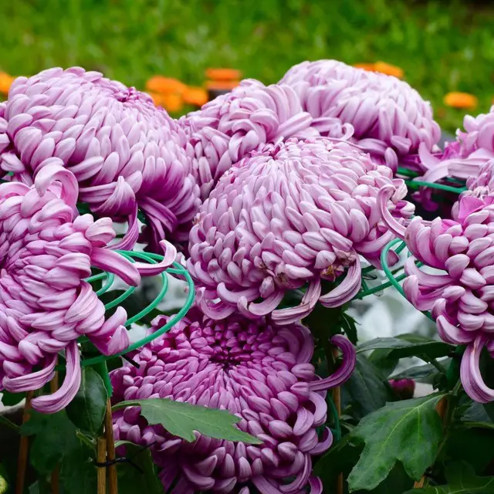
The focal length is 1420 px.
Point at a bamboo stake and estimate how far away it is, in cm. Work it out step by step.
Location: (442, 415)
Opposite edges: (418, 488), (445, 397)
Span in pixels = √((445 − 418)² + (488 − 397)²) = 95 px
Physical span ≈ 6.6 cm
Distance = focal length × physical span ÷ span in pixels = 1420 × 6.6 ÷ 95 = 98.7 cm
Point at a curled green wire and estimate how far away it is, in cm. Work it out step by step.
Location: (150, 308)
Opposite edges: (89, 365), (181, 266)
Span in pixels = √((181 − 89)² + (365 − 266)²) = 135 px
Physical span ≈ 8.7 cm
Distance = focal length × physical span ÷ span in pixels = 1420 × 8.7 ÷ 135 = 91.5 cm
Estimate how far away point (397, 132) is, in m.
1.090
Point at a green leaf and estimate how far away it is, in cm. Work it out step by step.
Location: (191, 420)
Opposite edges: (116, 404), (260, 441)
Span in pixels = √((260 − 116)² + (441 − 404)²) = 149 px
Physical span ≈ 9.5 cm
Distance = focal length × physical span ÷ span in pixels = 1420 × 9.5 ÷ 149 = 90.5 cm
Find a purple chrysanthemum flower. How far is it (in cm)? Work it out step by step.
Location: (289, 229)
Opposite edges: (197, 291), (387, 167)
Span in pixels = √((387 − 197)² + (291 − 167)²) = 227 px
Physical span ≈ 15.2 cm
Distance = focal length × physical span ÷ span in pixels = 1420 × 15.2 ÷ 227 = 95.1 cm
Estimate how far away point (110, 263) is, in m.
0.872
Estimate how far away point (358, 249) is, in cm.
95.7
